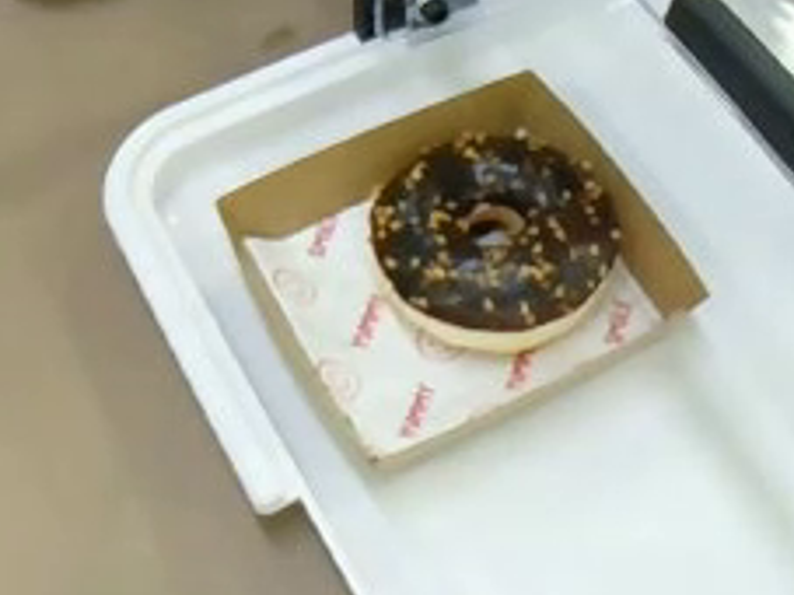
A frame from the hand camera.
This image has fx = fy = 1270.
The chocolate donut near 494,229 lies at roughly 48 centimetres from the camera.
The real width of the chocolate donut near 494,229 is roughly 9 centimetres.
